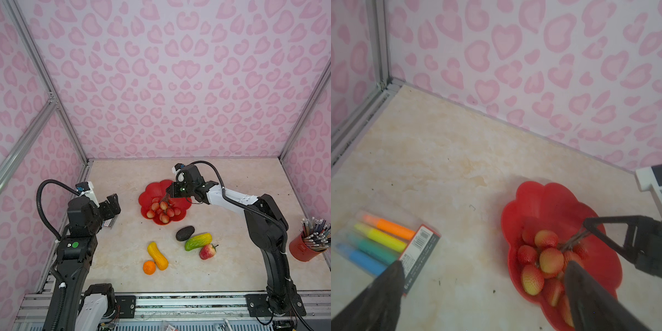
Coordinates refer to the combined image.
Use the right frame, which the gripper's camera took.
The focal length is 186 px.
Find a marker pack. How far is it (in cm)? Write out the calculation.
Location: (385, 243)
Endpoints: (352, 218), (423, 266)
Apparent size = sqrt((423 - 352)^2 + (266 - 218)^2) = 86 px
Physical size: about 13.7 cm
Distance = focal length * physical size / apparent size = 186 * 13.7 / 86 = 29.6 cm
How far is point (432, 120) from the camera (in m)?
0.484
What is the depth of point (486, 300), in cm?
30.4
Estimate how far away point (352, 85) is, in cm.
44.8
